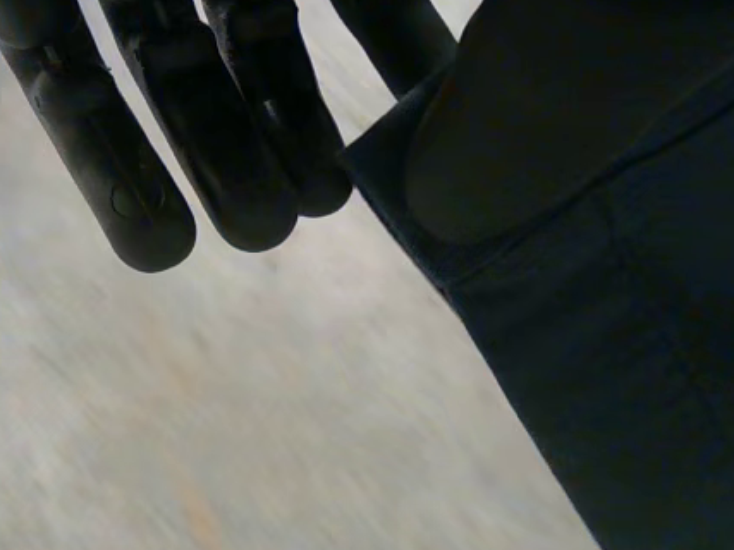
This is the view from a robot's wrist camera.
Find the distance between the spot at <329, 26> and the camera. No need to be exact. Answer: ~32 in
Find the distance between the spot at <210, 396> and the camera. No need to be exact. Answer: ~24 in
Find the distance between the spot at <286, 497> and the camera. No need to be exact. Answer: ~22 in
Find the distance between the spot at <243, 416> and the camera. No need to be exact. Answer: ~24 in
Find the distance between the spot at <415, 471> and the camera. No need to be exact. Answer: ~21 in
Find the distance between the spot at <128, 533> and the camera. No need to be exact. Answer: ~22 in
